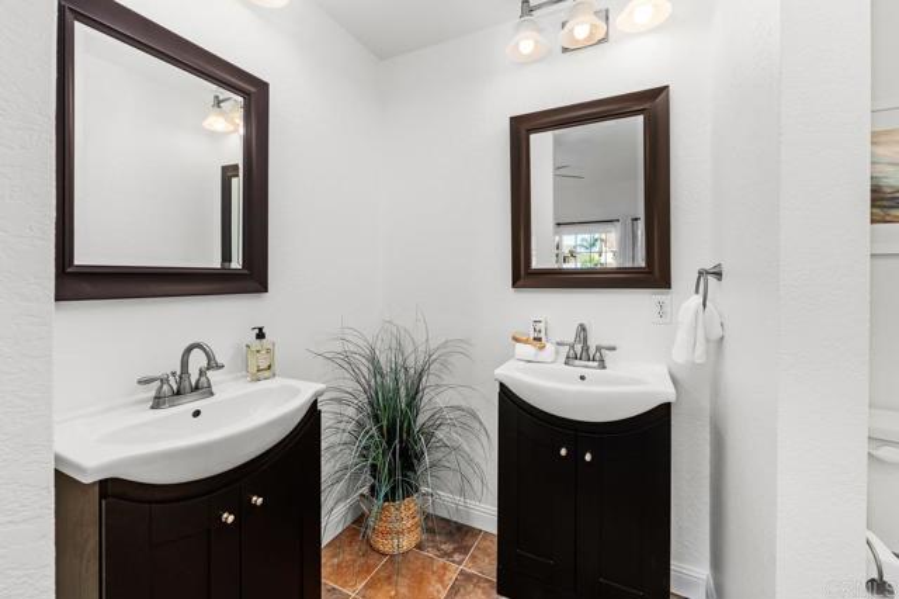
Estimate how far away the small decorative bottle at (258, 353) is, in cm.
124.2
